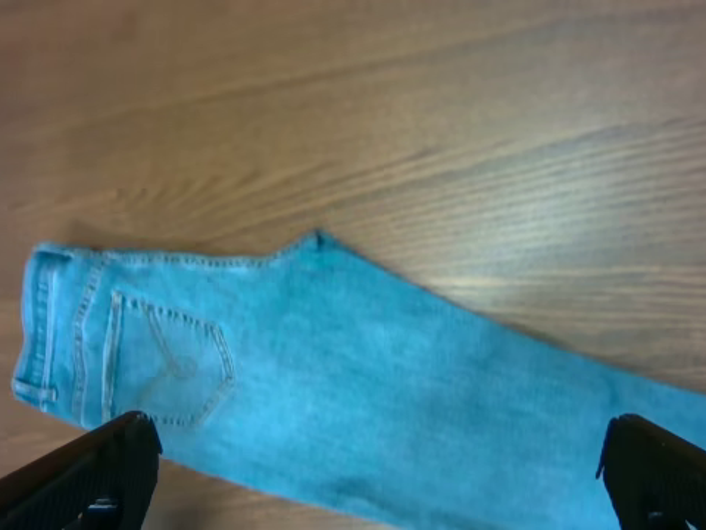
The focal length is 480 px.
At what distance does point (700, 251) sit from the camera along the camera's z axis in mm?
363

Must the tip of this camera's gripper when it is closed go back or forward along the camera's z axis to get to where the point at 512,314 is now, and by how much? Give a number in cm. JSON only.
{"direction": "forward", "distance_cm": 31.8}

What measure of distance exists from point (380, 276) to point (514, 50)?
236mm

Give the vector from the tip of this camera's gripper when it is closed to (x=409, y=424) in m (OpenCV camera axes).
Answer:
(0.048, 0.113, 0.345)

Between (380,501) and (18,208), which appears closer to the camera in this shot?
(380,501)

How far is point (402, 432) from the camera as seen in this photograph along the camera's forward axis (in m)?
0.44

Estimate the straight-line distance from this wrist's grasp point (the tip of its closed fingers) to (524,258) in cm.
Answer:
34.9

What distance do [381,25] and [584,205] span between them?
0.26m

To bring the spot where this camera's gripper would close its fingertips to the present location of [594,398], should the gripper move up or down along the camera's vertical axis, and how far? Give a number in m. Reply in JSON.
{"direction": "down", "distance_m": 0.077}

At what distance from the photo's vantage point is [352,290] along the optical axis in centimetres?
45.6

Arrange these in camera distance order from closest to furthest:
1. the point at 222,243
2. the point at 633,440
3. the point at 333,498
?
the point at 633,440 < the point at 333,498 < the point at 222,243

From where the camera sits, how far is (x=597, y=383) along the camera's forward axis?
1.264ft

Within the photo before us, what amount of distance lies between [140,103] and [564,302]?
501mm

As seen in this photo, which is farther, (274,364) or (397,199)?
(274,364)

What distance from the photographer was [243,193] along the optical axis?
1.663ft

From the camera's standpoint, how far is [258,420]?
1.592ft

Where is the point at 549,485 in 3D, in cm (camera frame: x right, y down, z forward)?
(16.9, 18.8, 39.8)

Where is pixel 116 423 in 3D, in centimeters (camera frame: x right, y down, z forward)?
(-4.2, 2.8, 8.7)

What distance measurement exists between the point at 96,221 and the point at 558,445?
0.55 m

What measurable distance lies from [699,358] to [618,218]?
0.13m

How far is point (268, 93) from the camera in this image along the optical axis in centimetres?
50.1

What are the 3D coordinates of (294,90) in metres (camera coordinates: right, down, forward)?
(-0.058, -0.178, 0.490)

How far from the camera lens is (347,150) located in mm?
468

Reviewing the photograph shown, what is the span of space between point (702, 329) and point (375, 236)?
11.18 inches

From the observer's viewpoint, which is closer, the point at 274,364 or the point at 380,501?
the point at 380,501

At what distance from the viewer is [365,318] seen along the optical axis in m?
0.45

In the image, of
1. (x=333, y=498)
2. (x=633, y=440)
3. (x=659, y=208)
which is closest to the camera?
(x=633, y=440)
